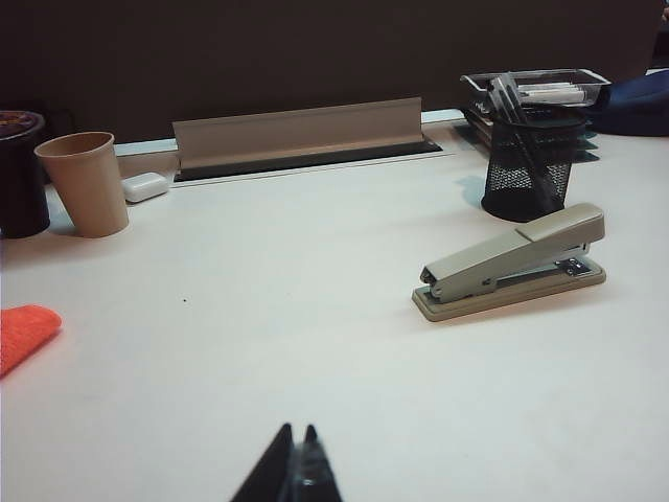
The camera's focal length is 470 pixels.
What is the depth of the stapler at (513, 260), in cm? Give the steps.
Physical size ≈ 13.3 cm
Edge pixels: (424, 282), (590, 243)
Apparent size = √((590 − 424)² + (282 − 243)²) = 171 px
Distance = focal length × physical size ÷ apparent size = 470 × 13.3 ÷ 171 = 36.6 cm
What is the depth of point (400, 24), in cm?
70.1
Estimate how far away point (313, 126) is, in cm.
71.2
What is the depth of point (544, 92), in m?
0.642
